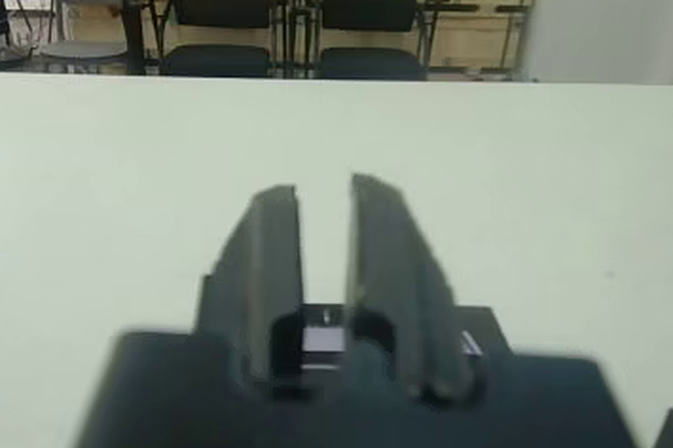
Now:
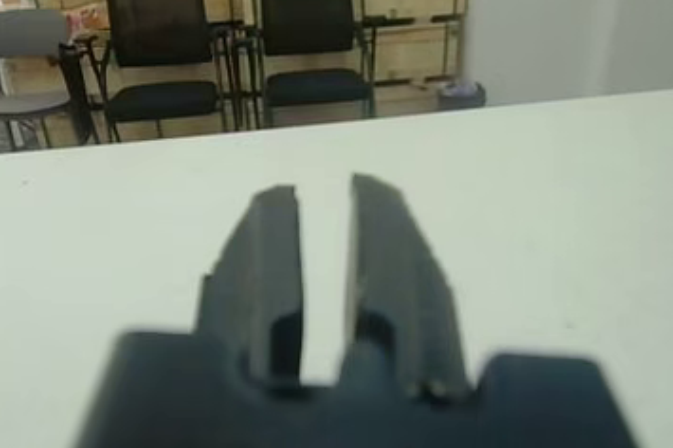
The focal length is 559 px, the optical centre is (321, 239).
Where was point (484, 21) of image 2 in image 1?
[551, 14]
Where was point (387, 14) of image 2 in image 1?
out of view
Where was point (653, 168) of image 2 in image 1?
out of view
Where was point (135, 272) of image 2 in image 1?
[182, 184]
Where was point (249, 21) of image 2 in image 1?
out of view
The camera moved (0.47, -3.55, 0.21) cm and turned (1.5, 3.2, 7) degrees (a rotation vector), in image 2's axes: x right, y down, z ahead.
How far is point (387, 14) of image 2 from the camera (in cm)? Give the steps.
Match in image 1: out of view, so can't triangulate
Estimated depth ~ 247.9 cm
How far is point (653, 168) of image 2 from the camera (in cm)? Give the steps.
Match in image 1: out of view, so can't triangulate
Estimated depth ~ 47.6 cm
